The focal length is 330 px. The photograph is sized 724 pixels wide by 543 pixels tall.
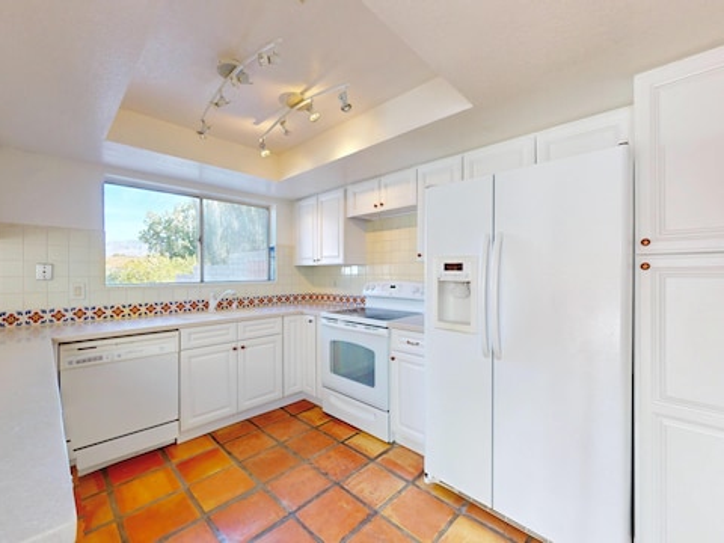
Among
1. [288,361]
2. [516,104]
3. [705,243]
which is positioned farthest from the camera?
[288,361]

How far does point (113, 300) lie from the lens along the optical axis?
2.61 m

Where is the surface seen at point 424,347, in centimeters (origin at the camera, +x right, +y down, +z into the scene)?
(40, 48, 206)

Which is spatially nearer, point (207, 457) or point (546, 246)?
point (546, 246)

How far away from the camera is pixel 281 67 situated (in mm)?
1806

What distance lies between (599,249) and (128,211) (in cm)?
331

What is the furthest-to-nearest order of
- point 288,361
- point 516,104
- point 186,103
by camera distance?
point 288,361
point 186,103
point 516,104

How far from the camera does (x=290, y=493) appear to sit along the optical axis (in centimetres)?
188

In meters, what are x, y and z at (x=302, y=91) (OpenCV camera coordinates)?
(-0.37, -1.12, 2.04)

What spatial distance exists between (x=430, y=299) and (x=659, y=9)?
1462 mm

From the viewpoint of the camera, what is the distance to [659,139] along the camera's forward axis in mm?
1328

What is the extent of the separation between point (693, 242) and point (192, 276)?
3.42 m

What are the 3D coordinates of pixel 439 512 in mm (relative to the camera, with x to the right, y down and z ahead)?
(417, 1281, 1748)

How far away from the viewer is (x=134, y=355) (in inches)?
86.5

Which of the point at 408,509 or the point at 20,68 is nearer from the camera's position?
the point at 20,68

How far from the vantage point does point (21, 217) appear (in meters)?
2.20

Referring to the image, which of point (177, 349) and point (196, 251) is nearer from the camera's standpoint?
point (177, 349)

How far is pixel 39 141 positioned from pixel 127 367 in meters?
1.53

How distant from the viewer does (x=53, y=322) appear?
7.69 feet

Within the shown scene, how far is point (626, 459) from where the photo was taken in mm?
1304

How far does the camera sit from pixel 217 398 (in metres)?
2.57

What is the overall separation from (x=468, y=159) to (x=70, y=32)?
2.13 m

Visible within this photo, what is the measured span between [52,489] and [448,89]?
214 centimetres
